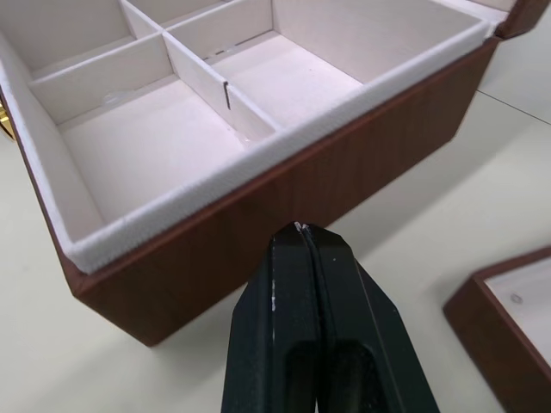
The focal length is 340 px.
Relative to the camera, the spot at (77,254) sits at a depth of 7.6 centimetres.
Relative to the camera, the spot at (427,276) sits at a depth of 13.3 centimetres.
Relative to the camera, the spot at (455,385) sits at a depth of 11.0 centimetres.
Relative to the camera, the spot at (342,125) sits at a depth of 10.5 centimetres.
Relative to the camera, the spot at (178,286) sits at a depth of 10.4 centimetres.
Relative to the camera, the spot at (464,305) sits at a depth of 10.9 centimetres.
